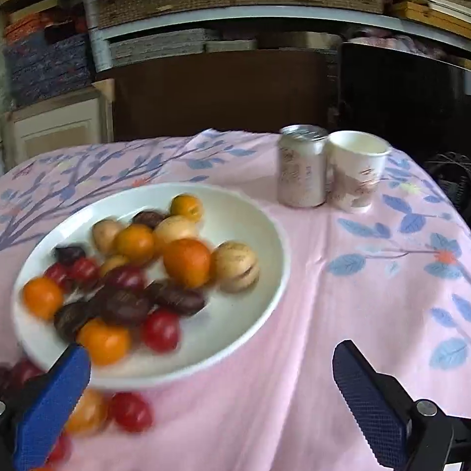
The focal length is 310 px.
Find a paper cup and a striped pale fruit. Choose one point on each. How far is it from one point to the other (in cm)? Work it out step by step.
Paper cup: pixel (357, 169), depth: about 29.4 cm
Striped pale fruit: pixel (236, 266), depth: about 23.8 cm
Offset in the image plane: about 17.2 cm
Depth offset = 29.4 - 23.8 = 5.6 cm
Total distance = sqrt(offset in the image plane^2 + depth offset^2) = sqrt(17.2^2 + 5.6^2) = 18.1 cm
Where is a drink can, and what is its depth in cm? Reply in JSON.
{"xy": [303, 167], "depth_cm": 32.0}
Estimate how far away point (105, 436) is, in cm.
17.7
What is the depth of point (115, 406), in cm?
17.4
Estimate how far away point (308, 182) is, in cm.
33.1
